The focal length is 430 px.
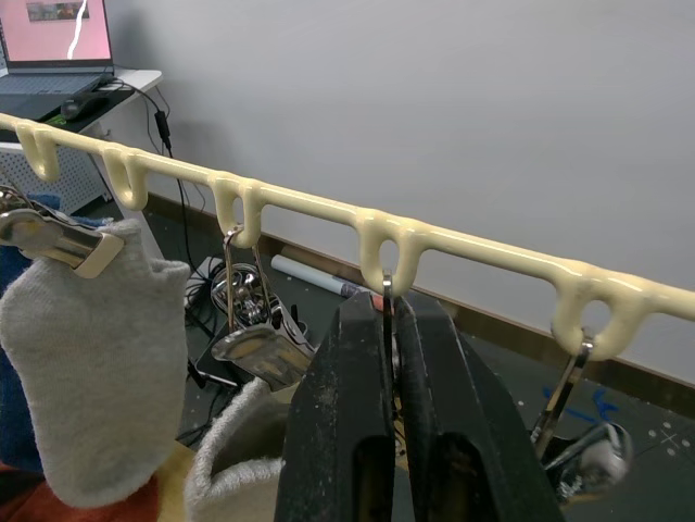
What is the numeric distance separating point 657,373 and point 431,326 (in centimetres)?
101.8

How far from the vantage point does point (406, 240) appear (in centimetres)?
9.5

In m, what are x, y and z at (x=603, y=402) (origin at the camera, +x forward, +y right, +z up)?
(0.907, 0.550, -0.309)

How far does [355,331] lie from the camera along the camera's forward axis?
0.077 m

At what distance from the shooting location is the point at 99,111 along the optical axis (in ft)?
2.787

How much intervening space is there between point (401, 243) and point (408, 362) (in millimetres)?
30

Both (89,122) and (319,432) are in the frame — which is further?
(89,122)

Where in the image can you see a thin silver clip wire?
[387, 306]

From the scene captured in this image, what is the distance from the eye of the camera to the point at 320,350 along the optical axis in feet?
0.254

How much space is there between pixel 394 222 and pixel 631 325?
5.3cm

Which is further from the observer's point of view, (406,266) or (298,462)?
(406,266)

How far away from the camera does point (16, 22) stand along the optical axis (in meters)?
0.978

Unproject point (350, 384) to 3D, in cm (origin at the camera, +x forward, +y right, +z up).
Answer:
(6.6, 0.0, -1.9)

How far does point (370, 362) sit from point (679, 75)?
0.725m

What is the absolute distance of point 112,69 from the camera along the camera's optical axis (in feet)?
3.105

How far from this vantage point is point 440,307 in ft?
0.281

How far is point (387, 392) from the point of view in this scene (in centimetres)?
6.5
